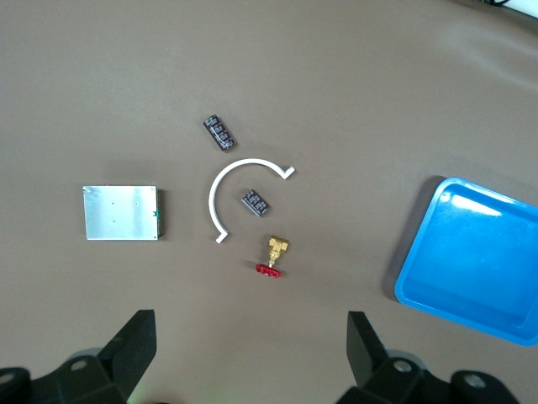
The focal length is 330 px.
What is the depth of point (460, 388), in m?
0.093
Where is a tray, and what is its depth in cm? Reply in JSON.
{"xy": [469, 273], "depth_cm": 65.9}
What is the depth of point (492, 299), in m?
0.667
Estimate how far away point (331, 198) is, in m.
0.631
